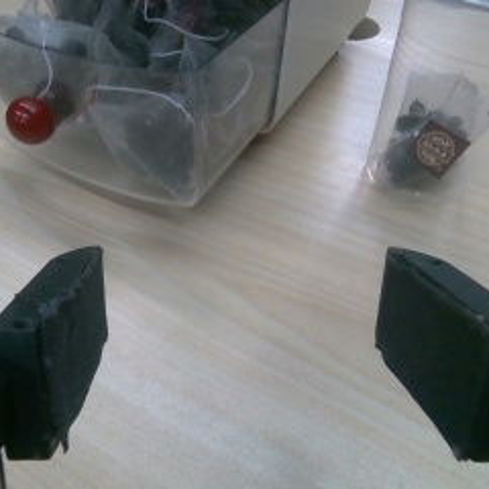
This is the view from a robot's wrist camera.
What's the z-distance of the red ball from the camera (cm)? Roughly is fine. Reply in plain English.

The photo places the red ball at a depth of 16 cm.

